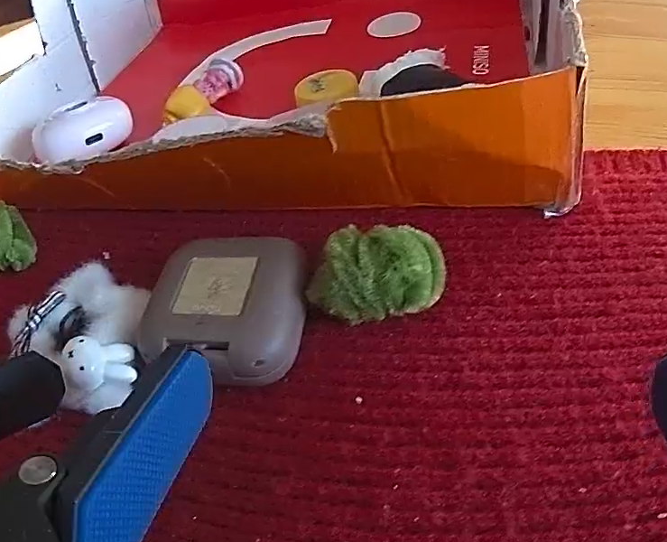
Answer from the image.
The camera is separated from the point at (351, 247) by 16 cm.
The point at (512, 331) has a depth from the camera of 15 cm.
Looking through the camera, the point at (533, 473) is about 12 cm away.
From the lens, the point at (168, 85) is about 30 cm away.
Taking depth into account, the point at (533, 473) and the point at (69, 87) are 31 cm apart.
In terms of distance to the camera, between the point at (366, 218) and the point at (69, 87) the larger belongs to the point at (69, 87).
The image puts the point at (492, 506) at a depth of 12 cm.
